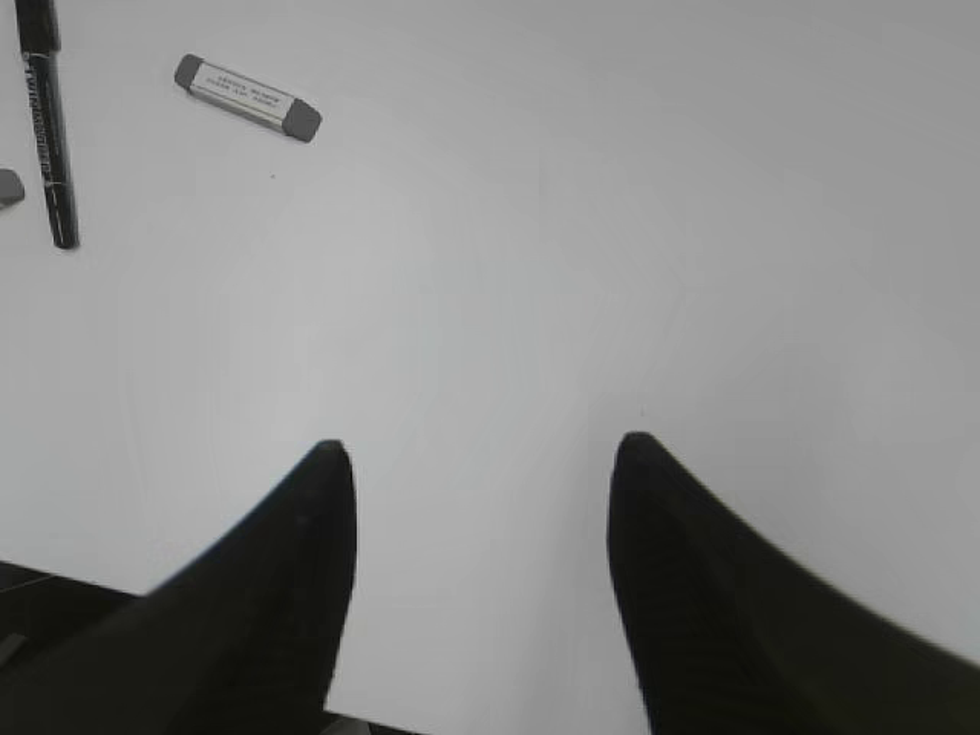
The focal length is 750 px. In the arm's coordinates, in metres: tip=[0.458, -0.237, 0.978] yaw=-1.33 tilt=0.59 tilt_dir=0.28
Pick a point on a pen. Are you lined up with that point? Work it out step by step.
Pen: pixel (55, 195)
Spot straight below the gripper: (490, 475)
Gap right in the picture ≈ -0.188 m
Gap up in the picture ≈ 0.122 m
Picture right, in the arm's axes = (cos(yaw), sin(yaw)) = (cos(-1.33), sin(-1.33)) = (0.238, -0.971)
Picture up, in the arm's axes = (-sin(yaw), cos(yaw)) = (0.971, 0.238)
Move = gap right × picture right + gap up × picture up = -0.188 × (0.238, -0.971) + 0.122 × (0.971, 0.238) = (0.074, 0.212) m
Goal = tip + move = (0.458, -0.237) + (0.074, 0.212) = (0.532, -0.025) m
Distance to move = √(0.074² + 0.212²) = 0.225 m
Lined up (within 0.02 m)? 0.225 ≥ 0.02, so no
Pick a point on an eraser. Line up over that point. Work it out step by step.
Eraser: pixel (267, 106)
Spot straight below the gripper: (490, 475)
Gap right in the picture ≈ -0.098 m
Gap up in the picture ≈ 0.163 m
Picture right, in the arm's axes = (cos(yaw), sin(yaw)) = (cos(-1.33), sin(-1.33)) = (0.238, -0.971)
Picture up, in the arm's axes = (-sin(yaw), cos(yaw)) = (0.971, 0.238)
Move = gap right × picture right + gap up × picture up = -0.098 × (0.238, -0.971) + 0.163 × (0.971, 0.238) = (0.135, 0.134) m
Goal = tip + move = (0.458, -0.237) + (0.135, 0.134) = (0.593, -0.103) m
Distance to move = √(0.135² + 0.134²) = 0.190 m
Lined up before the move (within 0.02 m)? 0.190 ≥ 0.02, so no
